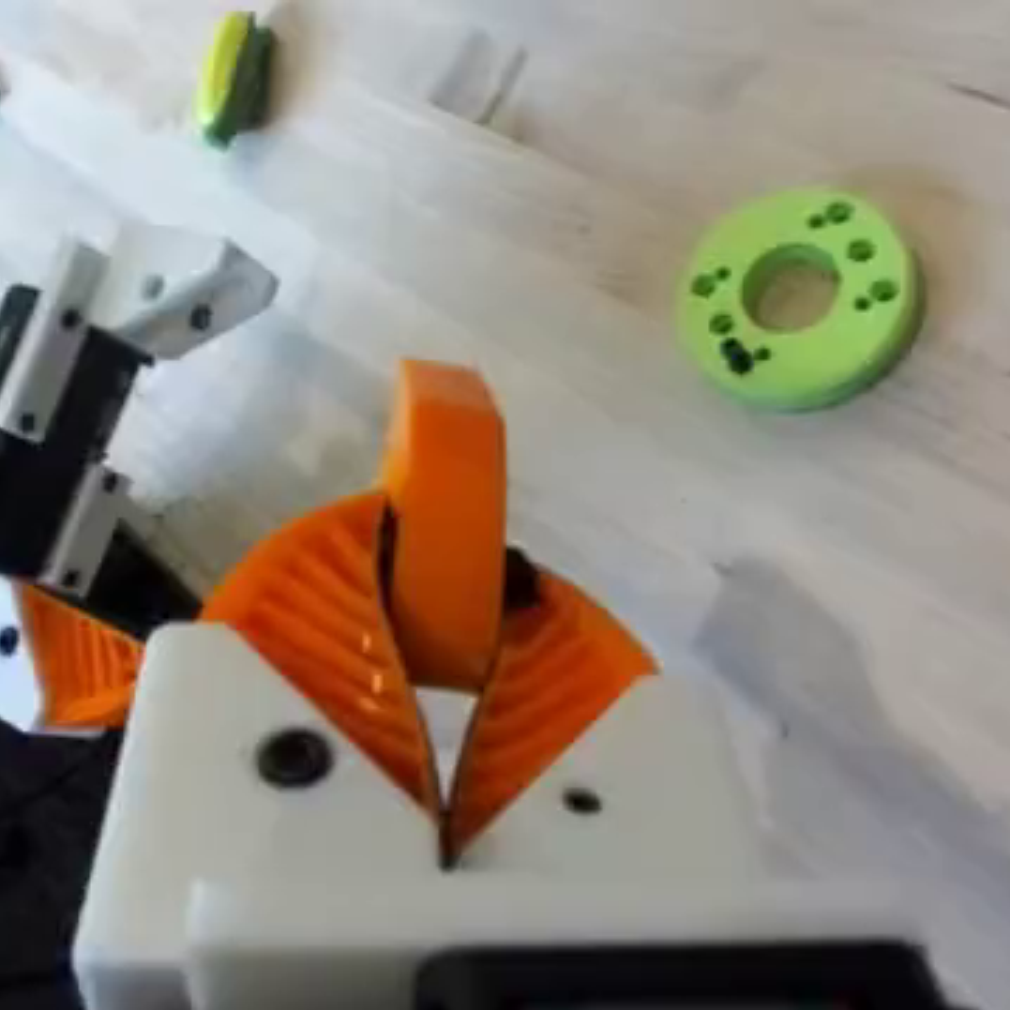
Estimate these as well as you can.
Q: What would you say the width of the green disc is in mm? Roughly is fine.
A: 86
